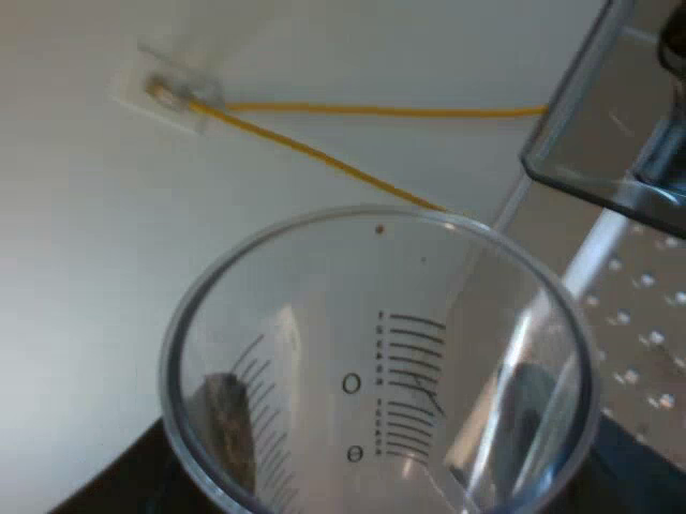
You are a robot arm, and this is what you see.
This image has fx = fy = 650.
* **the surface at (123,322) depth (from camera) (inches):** 37.0
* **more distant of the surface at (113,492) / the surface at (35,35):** surface at (35,35)
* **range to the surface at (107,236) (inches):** 35.3
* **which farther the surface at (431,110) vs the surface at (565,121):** surface at (431,110)
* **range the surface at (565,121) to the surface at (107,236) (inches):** 30.5
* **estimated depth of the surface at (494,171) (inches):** 41.2
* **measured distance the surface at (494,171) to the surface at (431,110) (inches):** 5.9
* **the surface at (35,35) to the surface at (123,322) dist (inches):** 15.4
